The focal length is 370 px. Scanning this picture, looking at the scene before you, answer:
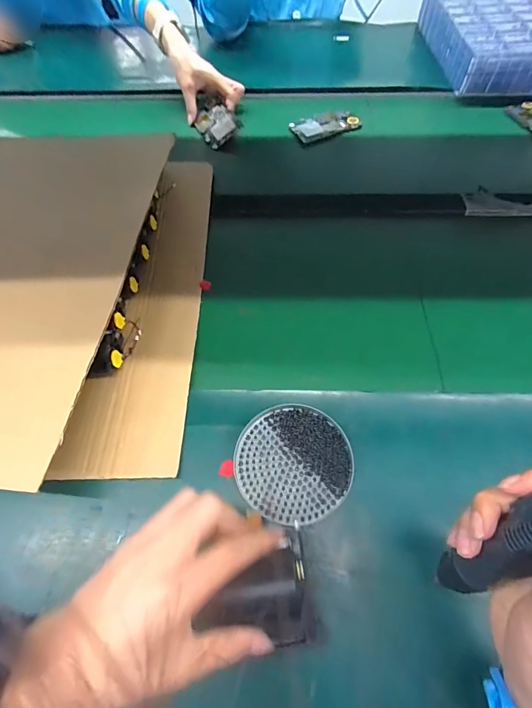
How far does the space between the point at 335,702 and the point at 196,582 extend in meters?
0.181

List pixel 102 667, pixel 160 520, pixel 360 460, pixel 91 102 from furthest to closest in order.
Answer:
pixel 91 102
pixel 360 460
pixel 160 520
pixel 102 667

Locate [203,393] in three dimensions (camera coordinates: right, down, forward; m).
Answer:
(-0.071, 0.044, 0.423)

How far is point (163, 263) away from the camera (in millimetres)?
522

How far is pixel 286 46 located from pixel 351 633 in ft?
4.028

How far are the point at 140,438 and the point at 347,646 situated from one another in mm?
266

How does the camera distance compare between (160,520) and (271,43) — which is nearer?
(160,520)

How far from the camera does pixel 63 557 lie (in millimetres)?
348

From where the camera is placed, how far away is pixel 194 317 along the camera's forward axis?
0.481 meters

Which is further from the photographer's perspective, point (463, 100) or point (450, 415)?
point (463, 100)

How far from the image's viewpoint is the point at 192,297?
1.628 feet

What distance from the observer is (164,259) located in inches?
20.73

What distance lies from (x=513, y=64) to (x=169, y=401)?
0.840 meters

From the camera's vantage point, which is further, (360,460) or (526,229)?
(526,229)

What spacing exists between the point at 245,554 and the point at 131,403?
0.743ft

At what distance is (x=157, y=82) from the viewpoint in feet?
2.879

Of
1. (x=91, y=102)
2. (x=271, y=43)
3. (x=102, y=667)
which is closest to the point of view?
(x=102, y=667)

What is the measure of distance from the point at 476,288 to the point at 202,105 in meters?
0.599

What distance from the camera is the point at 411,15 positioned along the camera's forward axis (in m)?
0.981

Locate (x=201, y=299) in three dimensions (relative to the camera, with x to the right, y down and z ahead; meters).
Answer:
(-0.086, -0.073, 0.498)

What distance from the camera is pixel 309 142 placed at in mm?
660

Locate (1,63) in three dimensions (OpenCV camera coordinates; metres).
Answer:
(-0.622, -0.682, 0.881)

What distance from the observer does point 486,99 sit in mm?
719
